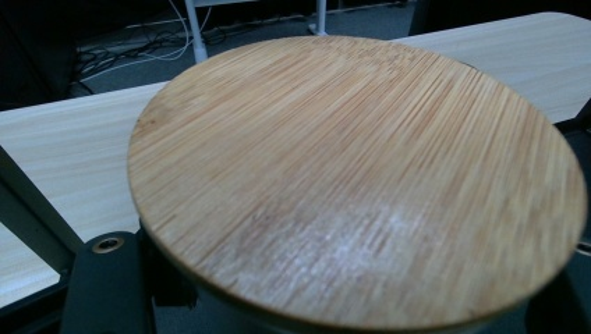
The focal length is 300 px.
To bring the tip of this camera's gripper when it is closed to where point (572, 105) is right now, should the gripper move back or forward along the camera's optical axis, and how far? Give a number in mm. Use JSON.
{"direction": "forward", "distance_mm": 128}

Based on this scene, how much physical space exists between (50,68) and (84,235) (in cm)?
163.7

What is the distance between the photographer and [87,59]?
68.03 inches

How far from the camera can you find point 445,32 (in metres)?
0.352

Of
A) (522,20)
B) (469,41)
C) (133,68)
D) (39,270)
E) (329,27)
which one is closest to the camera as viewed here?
(39,270)

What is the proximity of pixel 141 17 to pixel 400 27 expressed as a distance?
1633 mm

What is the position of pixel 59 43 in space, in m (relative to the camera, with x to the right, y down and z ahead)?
(-1.183, -0.619, 1.502)

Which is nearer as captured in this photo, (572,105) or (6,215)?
(6,215)

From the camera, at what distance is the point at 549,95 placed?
0.251 meters

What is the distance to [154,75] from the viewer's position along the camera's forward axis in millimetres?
1593

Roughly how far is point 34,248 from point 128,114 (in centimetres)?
15.2

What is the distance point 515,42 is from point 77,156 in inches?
16.90

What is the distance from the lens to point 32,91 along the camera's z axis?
1.237 metres

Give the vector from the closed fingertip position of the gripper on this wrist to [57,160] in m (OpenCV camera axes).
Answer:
(-0.168, -0.012, 0.086)

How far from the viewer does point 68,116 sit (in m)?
0.237

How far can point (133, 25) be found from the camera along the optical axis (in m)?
1.795

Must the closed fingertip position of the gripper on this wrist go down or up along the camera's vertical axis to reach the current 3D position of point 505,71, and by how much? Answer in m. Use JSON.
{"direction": "up", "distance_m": 0.097}

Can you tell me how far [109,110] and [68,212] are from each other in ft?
0.341

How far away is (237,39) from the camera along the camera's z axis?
6.221 ft

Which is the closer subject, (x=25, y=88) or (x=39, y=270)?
(x=39, y=270)

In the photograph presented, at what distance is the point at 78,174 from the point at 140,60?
5.948ft

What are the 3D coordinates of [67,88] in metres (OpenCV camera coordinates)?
(-1.132, -0.393, 1.490)

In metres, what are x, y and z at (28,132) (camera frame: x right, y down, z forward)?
(-0.197, -0.025, 0.221)

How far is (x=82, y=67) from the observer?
1.660 m

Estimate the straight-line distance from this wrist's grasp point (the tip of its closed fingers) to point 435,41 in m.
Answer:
0.303

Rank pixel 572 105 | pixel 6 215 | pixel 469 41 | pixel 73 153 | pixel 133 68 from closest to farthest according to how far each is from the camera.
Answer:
pixel 6 215 → pixel 73 153 → pixel 572 105 → pixel 469 41 → pixel 133 68

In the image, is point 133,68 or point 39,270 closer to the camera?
point 39,270
